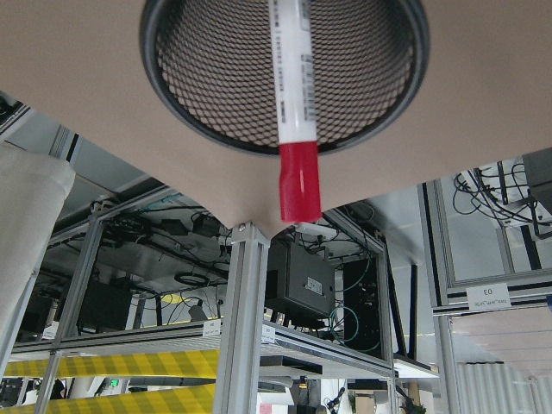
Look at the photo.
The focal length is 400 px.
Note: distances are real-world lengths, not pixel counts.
### Please give distance of the point at (358, 64) from the point at (385, 76). Use a full sentence.
The point at (358, 64) and the point at (385, 76) are 0.013 metres apart.

### how far away is the point at (358, 64) from the camera in this shot
Use a full sentence.
The range from the camera to the point at (358, 64) is 0.150 metres.

### distance camera the point at (9, 272)
Use a full sentence.
The depth of the point at (9, 272) is 0.727 metres.

### In this picture, how far from the camera is the point at (148, 357)? Use a full sentence.
The range from the camera to the point at (148, 357) is 1.475 metres.

### Looking at this photo, what's the depth of the point at (291, 217)? Use a full sentence.
The point at (291, 217) lies at roughly 0.131 metres from the camera.

